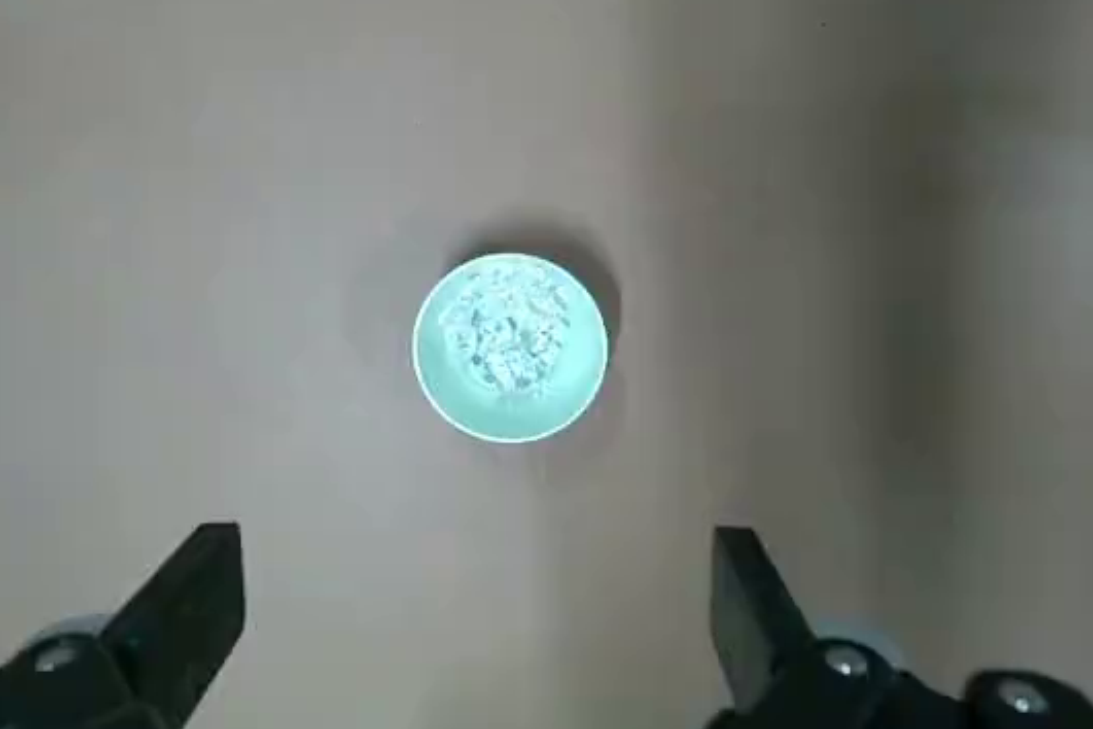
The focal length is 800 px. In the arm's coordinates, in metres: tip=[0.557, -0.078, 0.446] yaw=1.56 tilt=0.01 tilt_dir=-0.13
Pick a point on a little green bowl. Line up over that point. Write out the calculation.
Little green bowl: at (486, 412)
Going straight down, the gripper lands at: (523, 267)
Error right in the picture: about -0.028 m
Error up in the picture: about -0.107 m
Picture right, in the arm's axes = (cos(yaw), sin(yaw)) = (cos(1.56), sin(1.56)) = (0.011, 1.000)
Picture up, in the arm's axes = (-sin(yaw), cos(yaw)) = (-1.000, 0.011)
Move = error right * picture right + error up * picture up = -0.028 * (0.011, 1.000) + (-0.107) * (-1.000, 0.011) = (0.107, -0.029) m
Goal = tip + move = (0.557, -0.078) + (0.107, -0.029) = (0.664, -0.107) m
Distance to move = sqrt(0.107^2 + (-0.029)^2) = 0.111 m
Already lined up (within 0.02 m)? 0.111 >= 0.02, so no
